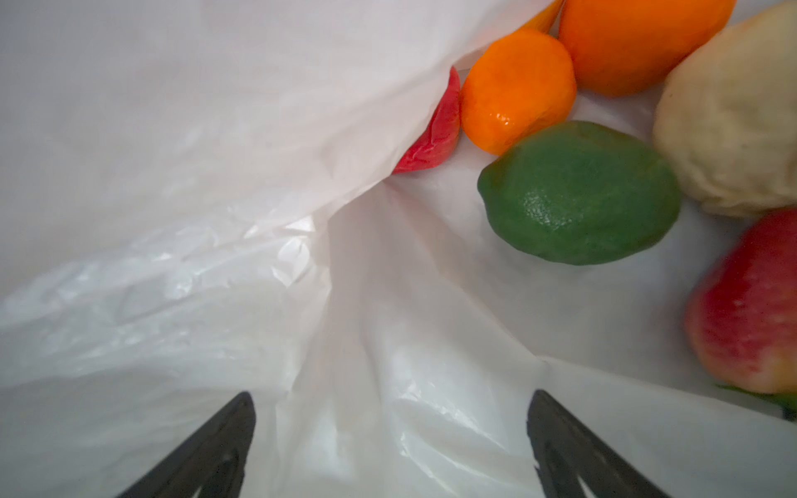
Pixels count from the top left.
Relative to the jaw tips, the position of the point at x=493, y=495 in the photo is lower.
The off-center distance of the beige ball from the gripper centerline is 136 mm to the right.
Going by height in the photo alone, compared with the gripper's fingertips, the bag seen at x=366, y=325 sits higher.
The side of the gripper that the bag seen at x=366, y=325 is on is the left.
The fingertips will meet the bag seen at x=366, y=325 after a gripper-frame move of 17 mm to the left, 52 mm down and 95 mm forward.
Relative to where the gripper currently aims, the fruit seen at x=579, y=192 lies 81 mm to the right and 53 mm up.
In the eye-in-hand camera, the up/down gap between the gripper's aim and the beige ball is 85 mm up.
